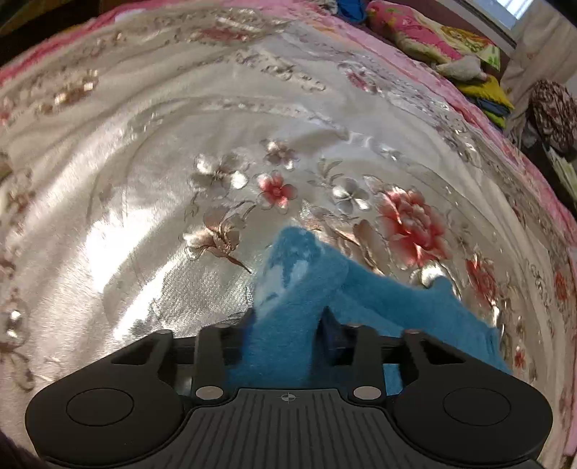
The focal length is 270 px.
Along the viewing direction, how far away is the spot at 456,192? approx. 33.2 centimetres
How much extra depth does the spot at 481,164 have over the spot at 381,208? approx. 15.0 centimetres
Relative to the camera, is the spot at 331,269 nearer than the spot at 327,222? yes
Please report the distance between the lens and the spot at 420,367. approx. 6.3 centimetres
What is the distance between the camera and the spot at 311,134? approx. 28.1 centimetres
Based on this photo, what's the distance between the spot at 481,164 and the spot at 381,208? approx. 34.7 centimetres
